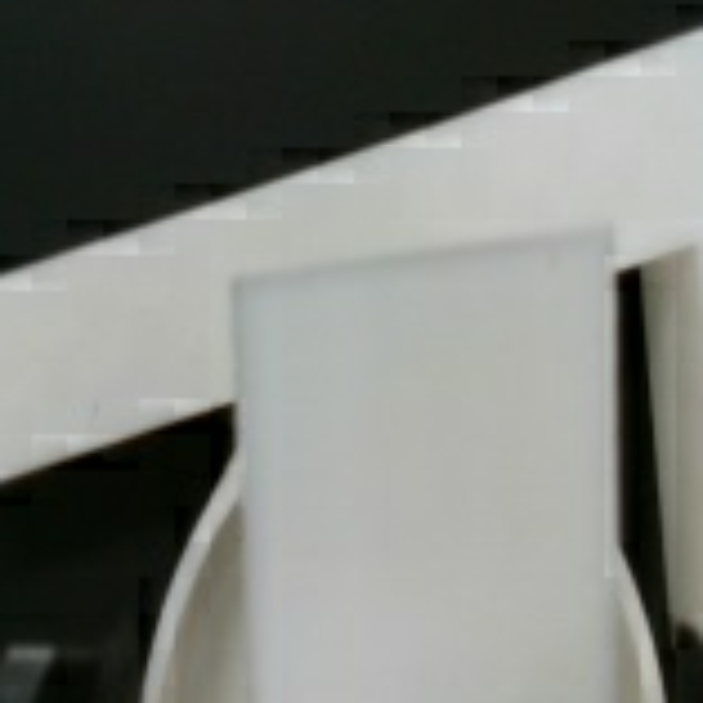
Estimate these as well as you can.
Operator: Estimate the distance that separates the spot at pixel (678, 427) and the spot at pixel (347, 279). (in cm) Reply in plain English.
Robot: approx 10.3 cm
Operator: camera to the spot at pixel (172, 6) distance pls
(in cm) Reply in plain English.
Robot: Close to 15.2 cm.
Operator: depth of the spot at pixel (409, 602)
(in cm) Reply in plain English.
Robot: Its depth is about 7.0 cm.
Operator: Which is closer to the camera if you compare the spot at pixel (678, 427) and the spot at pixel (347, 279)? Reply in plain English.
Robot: The spot at pixel (347, 279) is nearer.
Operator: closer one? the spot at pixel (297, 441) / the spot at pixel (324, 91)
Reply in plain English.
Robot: The spot at pixel (297, 441).
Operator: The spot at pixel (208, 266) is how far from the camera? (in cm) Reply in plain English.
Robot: Somewhere near 12.7 cm.
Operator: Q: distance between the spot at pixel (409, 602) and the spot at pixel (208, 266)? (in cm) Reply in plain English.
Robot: Best guess: 6.9 cm.
